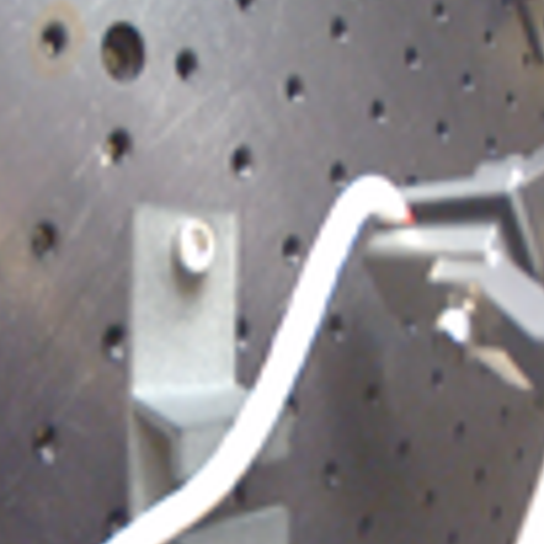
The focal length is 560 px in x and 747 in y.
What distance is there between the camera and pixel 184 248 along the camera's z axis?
0.13m

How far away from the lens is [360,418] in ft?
0.58

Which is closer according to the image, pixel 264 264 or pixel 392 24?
pixel 264 264

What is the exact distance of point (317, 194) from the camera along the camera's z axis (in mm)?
165

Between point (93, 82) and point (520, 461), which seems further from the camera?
point (520, 461)

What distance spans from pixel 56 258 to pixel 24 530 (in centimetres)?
4.8

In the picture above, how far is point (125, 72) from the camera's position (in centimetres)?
14.5

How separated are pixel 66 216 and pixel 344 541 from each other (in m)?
0.12

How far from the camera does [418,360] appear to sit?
0.20m

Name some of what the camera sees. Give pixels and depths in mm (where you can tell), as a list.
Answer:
- cable [301,344]
- grey metal bracket [194,360]: 139 mm
- black perforated board [34,306]: 118 mm

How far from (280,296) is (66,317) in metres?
0.06

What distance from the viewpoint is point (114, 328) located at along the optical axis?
0.450 feet

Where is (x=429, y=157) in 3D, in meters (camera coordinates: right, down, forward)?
(0.057, -0.031, 0.196)

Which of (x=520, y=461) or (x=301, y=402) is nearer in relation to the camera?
(x=301, y=402)

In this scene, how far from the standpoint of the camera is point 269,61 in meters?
0.15

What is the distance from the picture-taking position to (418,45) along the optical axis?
0.19 m

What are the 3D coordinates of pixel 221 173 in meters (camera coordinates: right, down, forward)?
(-0.013, -0.019, 0.145)
